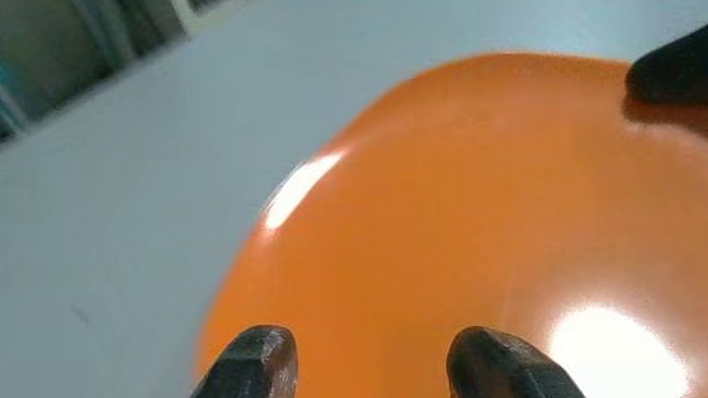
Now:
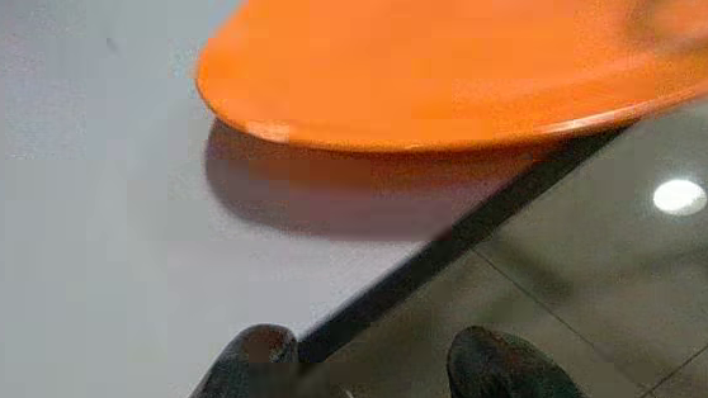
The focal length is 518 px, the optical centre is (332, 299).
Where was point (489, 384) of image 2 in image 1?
on the gripper
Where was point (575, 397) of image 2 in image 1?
on the gripper
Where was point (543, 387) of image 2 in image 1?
on the gripper
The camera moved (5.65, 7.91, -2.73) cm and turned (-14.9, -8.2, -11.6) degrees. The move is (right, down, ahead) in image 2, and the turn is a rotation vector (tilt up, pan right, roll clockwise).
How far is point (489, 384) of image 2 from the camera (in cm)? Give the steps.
In image 1: it moves with the camera, so can't triangulate
Depth by eye ≈ 7.8 cm
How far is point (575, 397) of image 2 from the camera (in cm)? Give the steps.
In image 1: it moves with the camera, so can't triangulate
Depth by eye ≈ 6.8 cm
